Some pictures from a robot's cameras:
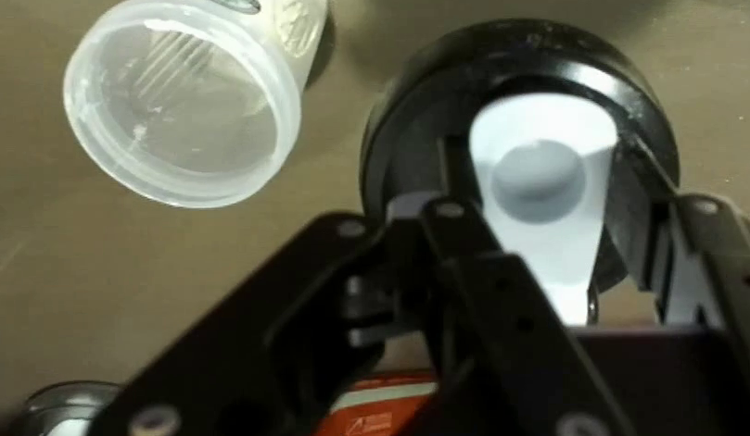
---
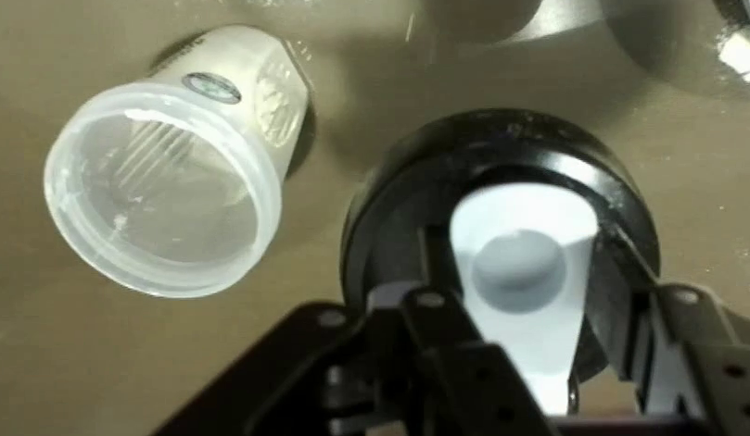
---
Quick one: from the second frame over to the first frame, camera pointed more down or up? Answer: down
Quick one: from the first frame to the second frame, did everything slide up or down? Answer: down
